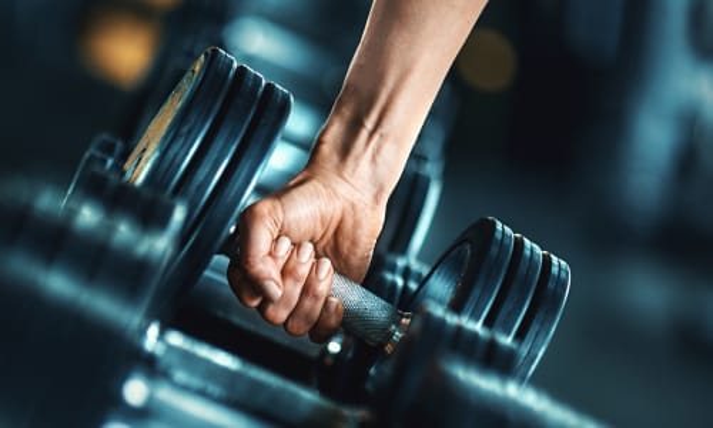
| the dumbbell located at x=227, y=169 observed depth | 1.07 m |
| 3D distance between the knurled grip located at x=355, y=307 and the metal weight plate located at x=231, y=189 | 0.13 m |
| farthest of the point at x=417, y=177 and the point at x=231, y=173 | the point at x=417, y=177 |
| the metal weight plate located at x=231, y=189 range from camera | 1.07 m |
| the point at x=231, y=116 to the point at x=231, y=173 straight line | 0.04 m |
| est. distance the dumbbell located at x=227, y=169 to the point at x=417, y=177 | 0.54 m |
